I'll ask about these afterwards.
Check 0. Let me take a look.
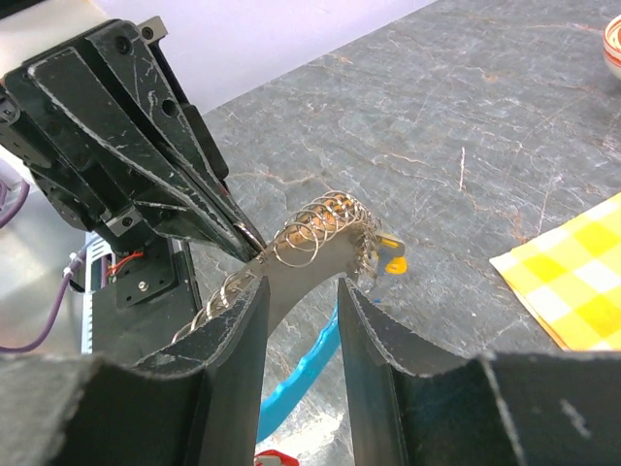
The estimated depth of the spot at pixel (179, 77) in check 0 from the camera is 66.4 centimetres.
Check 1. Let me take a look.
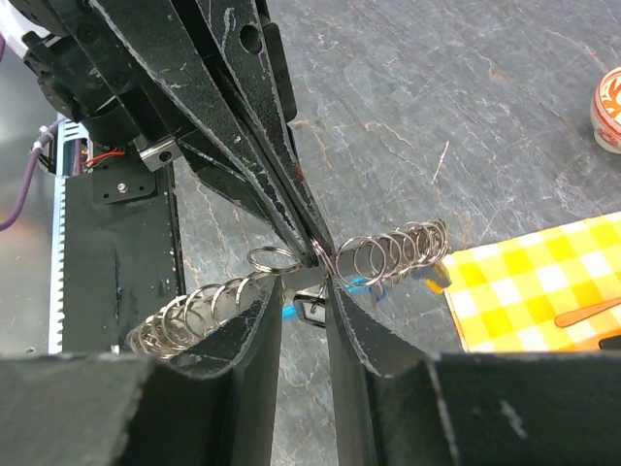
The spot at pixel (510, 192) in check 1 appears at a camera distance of 42.9 centimetres.
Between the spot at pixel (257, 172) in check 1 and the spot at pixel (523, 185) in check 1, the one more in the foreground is the spot at pixel (257, 172) in check 1.
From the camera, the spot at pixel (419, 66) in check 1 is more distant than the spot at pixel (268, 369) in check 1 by 40.8 centimetres.
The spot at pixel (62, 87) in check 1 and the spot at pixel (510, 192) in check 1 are 47.1 centimetres apart.
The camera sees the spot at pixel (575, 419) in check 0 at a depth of 3.1 centimetres.
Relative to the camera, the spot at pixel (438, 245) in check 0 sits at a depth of 35.6 centimetres.
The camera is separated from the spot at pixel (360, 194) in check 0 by 42.4 centimetres.
